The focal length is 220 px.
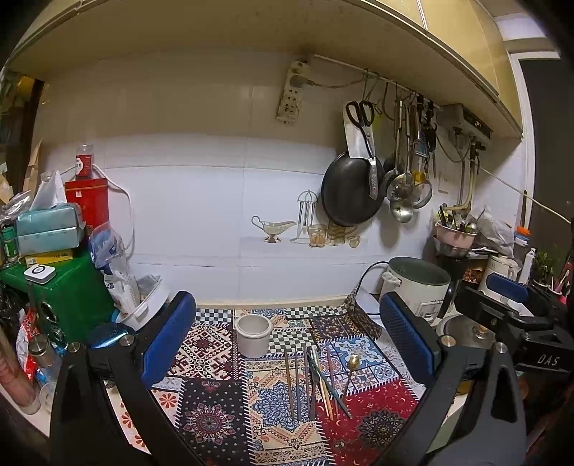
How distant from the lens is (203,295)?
0.638 metres

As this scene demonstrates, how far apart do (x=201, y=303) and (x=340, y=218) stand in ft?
1.651

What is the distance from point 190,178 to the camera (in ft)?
1.776

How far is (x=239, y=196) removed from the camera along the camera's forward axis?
1.931 ft

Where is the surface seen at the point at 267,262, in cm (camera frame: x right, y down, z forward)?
(-5.9, 9.5, 66.1)

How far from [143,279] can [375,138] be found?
2.667ft

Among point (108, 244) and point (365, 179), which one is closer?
point (108, 244)

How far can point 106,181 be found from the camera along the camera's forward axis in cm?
46.3

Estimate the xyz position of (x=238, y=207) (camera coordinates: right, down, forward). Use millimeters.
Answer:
(-134, -66, 596)

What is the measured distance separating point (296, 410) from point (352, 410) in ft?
0.397

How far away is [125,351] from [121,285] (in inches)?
18.66

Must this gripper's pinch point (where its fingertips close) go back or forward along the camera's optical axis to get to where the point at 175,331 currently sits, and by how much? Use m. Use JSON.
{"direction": "back", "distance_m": 0.046}

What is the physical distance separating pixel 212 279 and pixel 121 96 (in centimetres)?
63.4

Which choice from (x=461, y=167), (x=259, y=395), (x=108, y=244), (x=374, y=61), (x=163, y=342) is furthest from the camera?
(x=461, y=167)

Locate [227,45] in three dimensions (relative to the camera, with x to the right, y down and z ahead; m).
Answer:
(-0.170, -0.531, 0.447)

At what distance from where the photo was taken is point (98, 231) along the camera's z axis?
40.0 cm

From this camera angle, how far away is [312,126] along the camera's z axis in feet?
1.904

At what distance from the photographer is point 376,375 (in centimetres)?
43.9

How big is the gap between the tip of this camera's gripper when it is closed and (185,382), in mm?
452

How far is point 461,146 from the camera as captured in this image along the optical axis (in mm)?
678

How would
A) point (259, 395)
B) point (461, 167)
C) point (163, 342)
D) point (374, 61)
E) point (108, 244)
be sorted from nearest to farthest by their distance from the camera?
point (163, 342) < point (259, 395) < point (108, 244) < point (374, 61) < point (461, 167)

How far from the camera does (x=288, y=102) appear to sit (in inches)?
20.49

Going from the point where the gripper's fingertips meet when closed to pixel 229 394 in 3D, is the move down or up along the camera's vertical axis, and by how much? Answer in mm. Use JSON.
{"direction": "down", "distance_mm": 318}

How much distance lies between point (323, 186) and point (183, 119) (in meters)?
0.426

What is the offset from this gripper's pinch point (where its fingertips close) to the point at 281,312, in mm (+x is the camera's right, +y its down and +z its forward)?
(-21, 230, 554)
